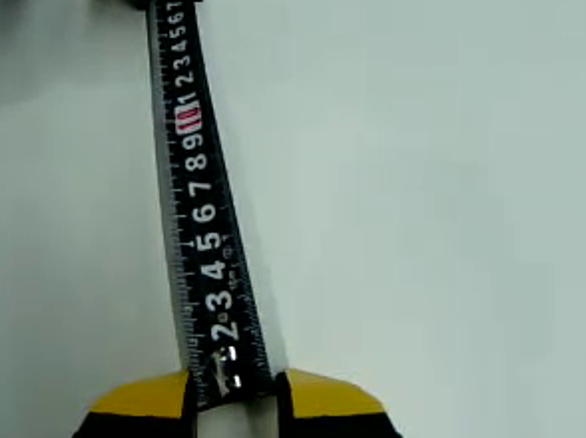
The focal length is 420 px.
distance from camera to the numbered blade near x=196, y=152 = 14.7 centimeters
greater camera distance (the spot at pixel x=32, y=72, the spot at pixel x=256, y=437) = the spot at pixel x=32, y=72
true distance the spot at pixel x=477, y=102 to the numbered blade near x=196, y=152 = 13.4 centimeters
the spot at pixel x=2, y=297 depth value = 13.1 centimeters
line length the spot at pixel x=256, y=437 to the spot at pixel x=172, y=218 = 7.9 centimeters
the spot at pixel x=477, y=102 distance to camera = 18.4 centimeters
